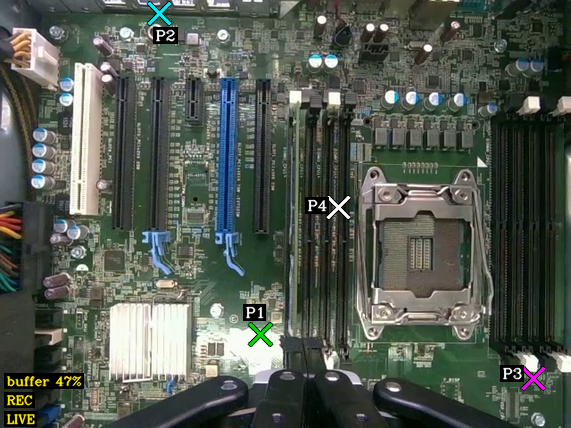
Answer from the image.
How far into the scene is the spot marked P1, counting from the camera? 21 centimeters
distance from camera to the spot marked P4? 21 centimeters
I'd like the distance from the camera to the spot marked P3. 21 centimeters
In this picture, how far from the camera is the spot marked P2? 21 centimeters
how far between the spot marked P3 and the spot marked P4 16 centimeters
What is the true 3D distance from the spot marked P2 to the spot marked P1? 21 centimeters
